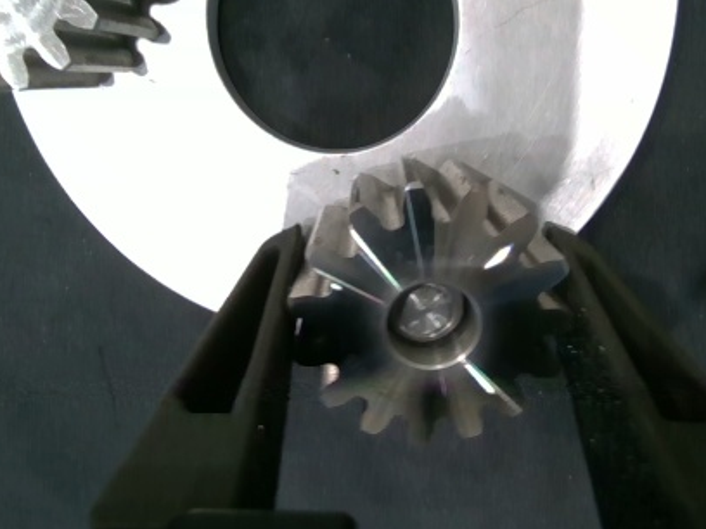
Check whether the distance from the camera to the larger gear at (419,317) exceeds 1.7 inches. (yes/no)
Yes.
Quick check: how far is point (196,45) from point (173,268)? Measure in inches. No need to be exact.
2
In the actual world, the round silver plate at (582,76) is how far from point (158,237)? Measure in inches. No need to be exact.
4
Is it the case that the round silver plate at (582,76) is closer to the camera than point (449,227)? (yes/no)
No.
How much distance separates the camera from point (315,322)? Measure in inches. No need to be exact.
4
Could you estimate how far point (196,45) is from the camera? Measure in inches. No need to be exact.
5
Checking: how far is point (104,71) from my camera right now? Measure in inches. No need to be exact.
4
